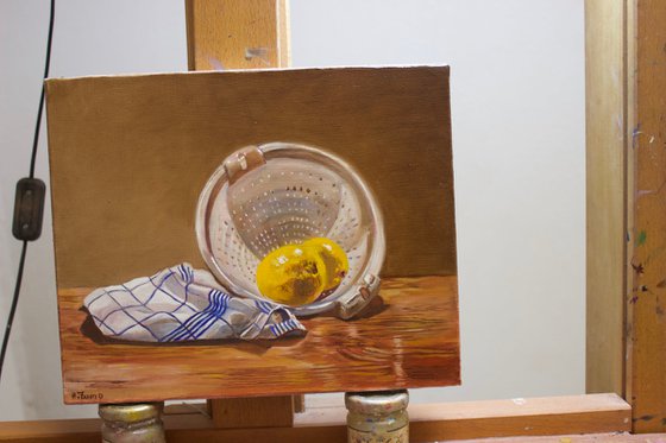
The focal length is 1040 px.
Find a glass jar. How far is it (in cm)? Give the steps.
Pixel: (377, 417)
Endpoints: (347, 416), (408, 417)
Apparent size = √((408 - 347)² + (417 - 416)²) = 61 px
True size ≈ 5.5 cm
Distance = focal length × true size / apparent size = 1040 × 5.5 / 61 = 93.8 cm
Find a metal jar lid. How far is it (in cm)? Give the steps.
Pixel: (376, 402)
Endpoints: (345, 403), (408, 400)
Apparent size = √((408 - 345)² + (403 - 400)²) = 63 px
True size ≈ 5.7 cm
Distance = focal length × true size / apparent size = 1040 × 5.7 / 63 = 94.1 cm
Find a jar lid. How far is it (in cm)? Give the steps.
Pixel: (131, 412)
Endpoints: (99, 413), (161, 410)
Apparent size = √((161 - 99)² + (413 - 410)²) = 62 px
True size ≈ 5.6 cm
Distance = focal length × true size / apparent size = 1040 × 5.6 / 62 = 93.9 cm
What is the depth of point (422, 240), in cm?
94.8
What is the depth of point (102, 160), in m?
0.939
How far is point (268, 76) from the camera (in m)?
0.936
